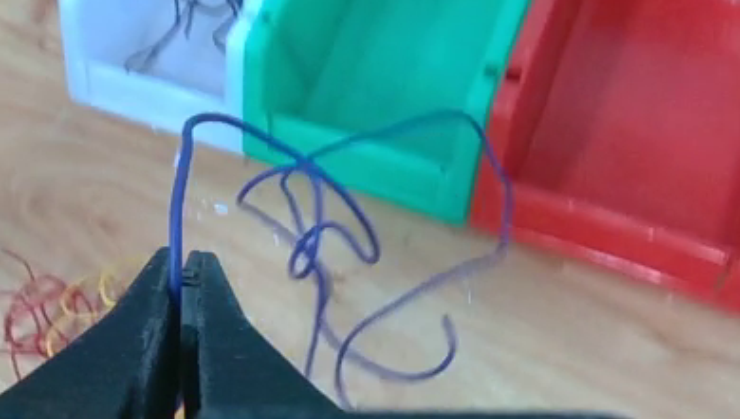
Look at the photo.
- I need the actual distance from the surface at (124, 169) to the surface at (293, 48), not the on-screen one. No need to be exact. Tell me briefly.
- Roughly 0.13 meters.
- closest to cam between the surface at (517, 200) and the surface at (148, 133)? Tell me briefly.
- The surface at (517, 200) is in front.
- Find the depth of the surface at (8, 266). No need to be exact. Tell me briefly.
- The depth is 0.47 meters.
